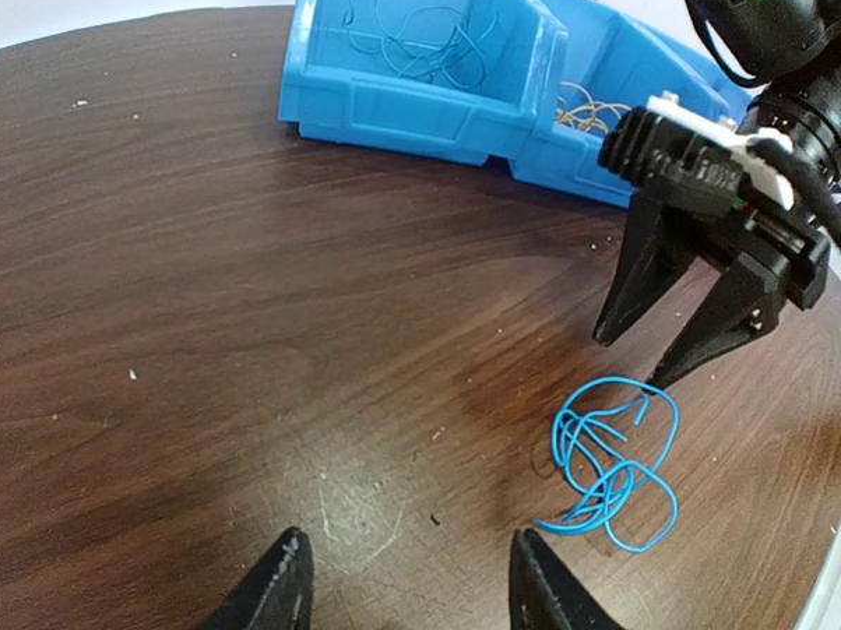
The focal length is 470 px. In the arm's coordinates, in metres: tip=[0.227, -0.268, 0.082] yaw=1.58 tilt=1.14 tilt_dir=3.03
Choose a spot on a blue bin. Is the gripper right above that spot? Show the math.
Blue bin: pixel (417, 56)
Going straight down, the gripper lands at: (357, 584)
Gap right in the picture ≈ 0.017 m
Gap up in the picture ≈ 0.430 m
Picture right, in the arm's axes = (cos(yaw), sin(yaw)) = (cos(1.58), sin(1.58)) = (-0.009, 1.000)
Picture up, in the arm's axes = (-sin(yaw), cos(yaw)) = (-1.000, -0.009)
Move = gap right × picture right + gap up × picture up = 0.017 × (-0.009, 1.000) + 0.430 × (-1.000, -0.009) = (-0.430, 0.013) m
New position = tip + move = (0.227, -0.268) + (-0.430, 0.013) = (-0.203, -0.255) m
Distance to move = √((-0.430)² + 0.013²) = 0.430 m
Lined up (within 0.02 m)? 0.430 ≥ 0.02, so no
